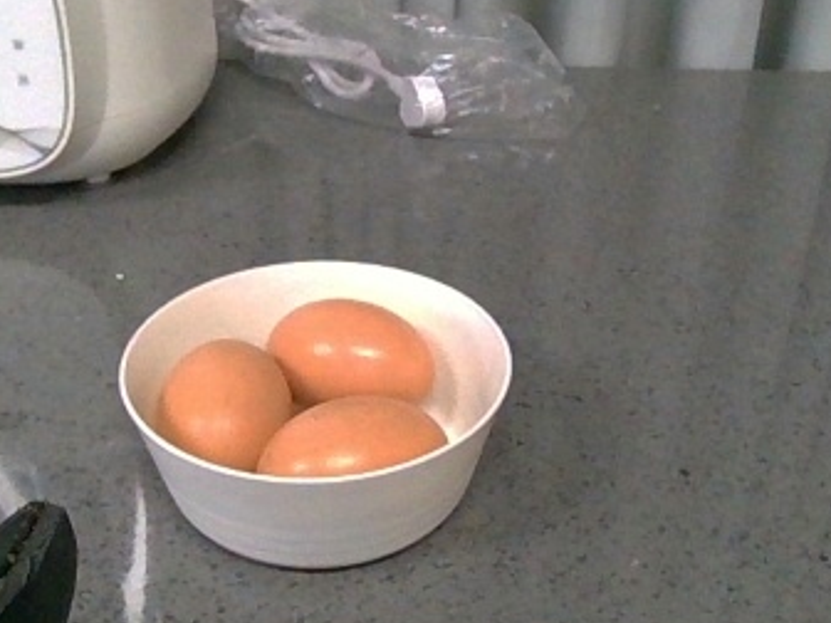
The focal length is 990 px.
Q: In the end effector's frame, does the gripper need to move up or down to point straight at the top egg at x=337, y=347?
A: down
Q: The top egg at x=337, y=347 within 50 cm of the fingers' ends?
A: Yes.
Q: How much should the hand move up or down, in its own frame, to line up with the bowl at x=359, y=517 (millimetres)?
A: down by 114
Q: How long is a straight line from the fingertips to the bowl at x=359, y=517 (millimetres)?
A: 172
